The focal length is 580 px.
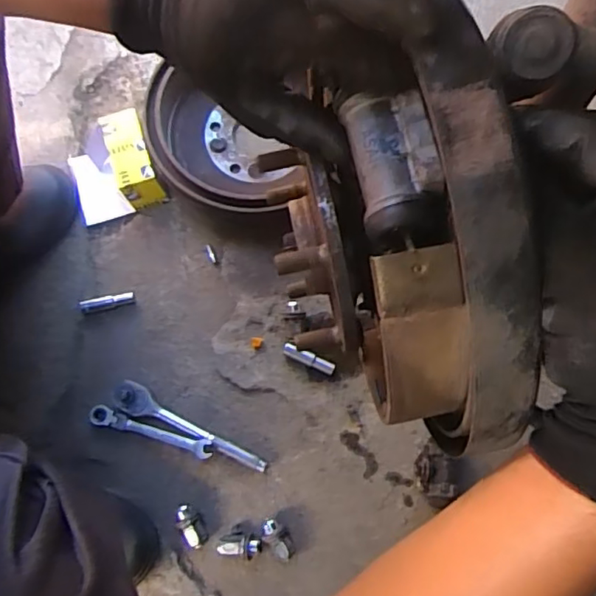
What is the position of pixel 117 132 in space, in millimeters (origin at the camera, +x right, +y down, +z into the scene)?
(-221, -203, 706)

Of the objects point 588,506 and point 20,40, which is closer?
point 588,506

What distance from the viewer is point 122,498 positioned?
66.4 cm

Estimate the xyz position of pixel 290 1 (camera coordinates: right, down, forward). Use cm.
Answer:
(-0.3, -11.7, 22.8)

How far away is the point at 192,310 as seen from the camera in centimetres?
71.5

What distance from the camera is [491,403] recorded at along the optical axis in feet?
0.821

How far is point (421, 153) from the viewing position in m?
0.253

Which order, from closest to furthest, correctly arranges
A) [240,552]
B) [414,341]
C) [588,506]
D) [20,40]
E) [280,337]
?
[588,506] → [414,341] → [240,552] → [280,337] → [20,40]

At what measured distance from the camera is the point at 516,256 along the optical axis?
22.0 centimetres

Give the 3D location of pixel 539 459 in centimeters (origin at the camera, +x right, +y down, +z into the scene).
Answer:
(10.3, 6.9, 24.7)

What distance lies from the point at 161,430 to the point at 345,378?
0.223m

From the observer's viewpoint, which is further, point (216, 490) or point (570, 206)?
point (216, 490)

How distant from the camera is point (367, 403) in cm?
68.6

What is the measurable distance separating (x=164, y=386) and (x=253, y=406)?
109 mm

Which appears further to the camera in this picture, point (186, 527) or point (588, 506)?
point (186, 527)

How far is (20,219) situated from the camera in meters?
0.705

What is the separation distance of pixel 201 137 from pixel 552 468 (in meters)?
0.639

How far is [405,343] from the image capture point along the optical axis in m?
0.264

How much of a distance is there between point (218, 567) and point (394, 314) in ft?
1.627

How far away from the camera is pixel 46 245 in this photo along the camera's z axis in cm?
72.3

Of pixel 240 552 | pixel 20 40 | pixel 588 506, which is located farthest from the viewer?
pixel 20 40

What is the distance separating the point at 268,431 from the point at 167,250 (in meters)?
0.259

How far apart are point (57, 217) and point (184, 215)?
15.5 centimetres
